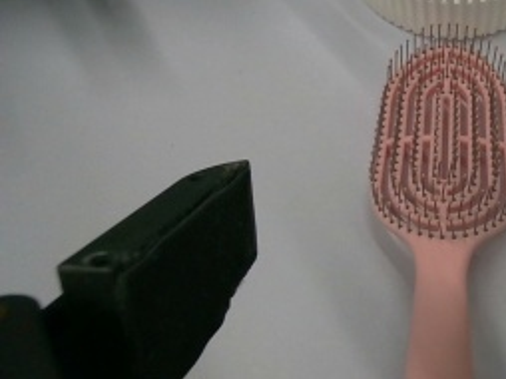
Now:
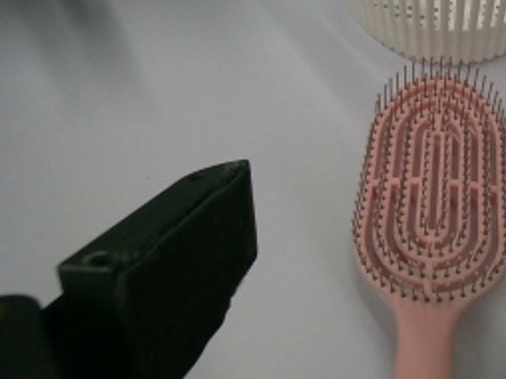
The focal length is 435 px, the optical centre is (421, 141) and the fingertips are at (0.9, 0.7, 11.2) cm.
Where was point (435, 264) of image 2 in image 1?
[448, 208]
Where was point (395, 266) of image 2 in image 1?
[411, 210]
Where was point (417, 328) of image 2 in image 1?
[434, 262]
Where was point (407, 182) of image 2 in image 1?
[419, 139]
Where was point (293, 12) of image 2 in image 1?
out of view
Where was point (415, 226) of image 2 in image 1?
[428, 177]
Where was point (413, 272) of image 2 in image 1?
[428, 215]
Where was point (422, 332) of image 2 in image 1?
[439, 266]
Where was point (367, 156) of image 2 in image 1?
[380, 119]
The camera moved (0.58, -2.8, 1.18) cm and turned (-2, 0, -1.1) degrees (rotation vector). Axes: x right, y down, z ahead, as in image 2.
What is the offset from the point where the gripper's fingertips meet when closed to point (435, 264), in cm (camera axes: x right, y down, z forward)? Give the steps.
In image 1: (448, 208)
Lens distortion: small
With the camera's turn undone = (448, 208) rotated by (2, 0, 1.1) degrees = (447, 193)
Disparity in y = 193 − 264 = -71 px
Pixels from centre = 193 − 141 = 52 px
Depth = (focal length × move down − pixels from centre × move ahead) ÷ disparity = (435 × (-2.8) − 52 × 1.18) ÷ (-71) = (-1218 − 61.36) ÷ (-71) = -1279.36 ÷ (-71) = 18.0 cm
Right of the camera = (x − centre x) × depth ÷ focal length = (435 − 421) × 18.0 ÷ 435 = 0.6 cm
Down from the camera = (y − centre y) × depth ÷ focal length = (264 − 141) × 18.0 ÷ 435 = 5.1 cm
From the fingertips = (right, down, depth) − fingertips = (0.6, 5.1, 18.0) − (0.9, 0.7, 11.2) = (-0.3, 4.4, 6.8) cm
Between the fingers? no
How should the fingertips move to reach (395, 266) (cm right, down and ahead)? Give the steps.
In image 1: (411, 210)
Lens distortion: small
With the camera's turn undone = (411, 210) rotated by (2, 0, 1.1) degrees = (410, 194)
Disparity in y = 194 − 266 = -72 px
Pixels from centre = 194 − 141 = 53 px
Depth = (focal length × move down − pixels from centre × move ahead) ÷ disparity = (435 × (-2.8) − 53 × 1.18) ÷ (-72) = (-1218 − 62.54) ÷ (-72) = -1280.54 ÷ (-72) = 17.8 cm
Right of the camera = (x − centre x) × depth ÷ focal length = (395 − 421) × 17.8 ÷ 435 = -1.1 cm
Down from the camera = (y − centre y) × depth ÷ focal length = (266 − 141) × 17.8 ÷ 435 = 5.1 cm
From the fingertips = (right, down, depth) − fingertips = (-1.1, 5.1, 17.8) − (0.9, 0.7, 11.2) = (-2.0, 4.4, 6.6) cm
Between the fingers? no
